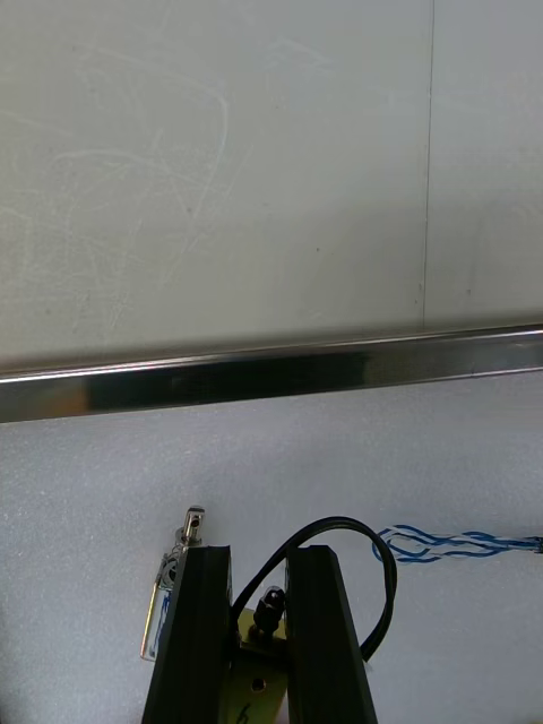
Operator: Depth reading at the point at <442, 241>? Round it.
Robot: 13 centimetres
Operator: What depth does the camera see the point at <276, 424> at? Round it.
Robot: 14 centimetres
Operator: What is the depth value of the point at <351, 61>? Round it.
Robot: 12 centimetres
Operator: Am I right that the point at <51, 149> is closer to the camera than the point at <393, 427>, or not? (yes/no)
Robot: yes
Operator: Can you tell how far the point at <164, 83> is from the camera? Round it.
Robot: 11 centimetres
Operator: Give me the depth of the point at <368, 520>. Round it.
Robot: 15 centimetres
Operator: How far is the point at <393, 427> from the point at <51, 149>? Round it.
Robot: 13 centimetres
